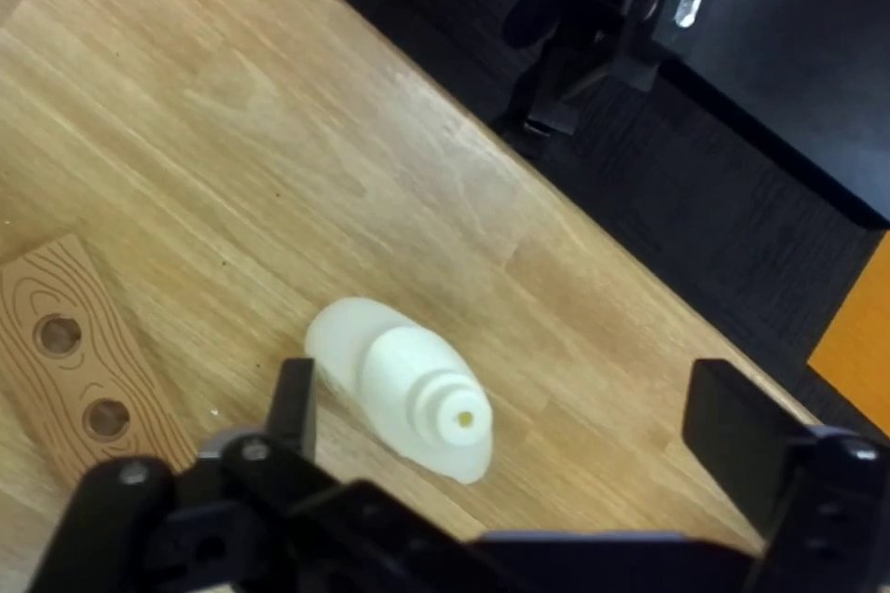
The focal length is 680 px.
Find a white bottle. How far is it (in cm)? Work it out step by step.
Location: (390, 365)
Opposite edges: (371, 426), (448, 344)
Apparent size = sqrt((448 - 371)^2 + (426 - 344)^2) = 112 px
Physical size: about 2.9 cm
Distance from the camera = focal length * physical size / apparent size = 680 * 2.9 / 112 = 17.6 cm
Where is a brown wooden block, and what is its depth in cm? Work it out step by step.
Location: (38, 308)
Opposite edges: (20, 407), (135, 341)
Apparent size = sqrt((135 - 20)^2 + (407 - 341)^2) = 133 px
Physical size: about 4.0 cm
Distance from the camera = focal length * physical size / apparent size = 680 * 4.0 / 133 = 20.5 cm
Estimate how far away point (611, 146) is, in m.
1.09
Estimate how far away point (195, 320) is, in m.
0.23
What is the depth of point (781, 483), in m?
0.12
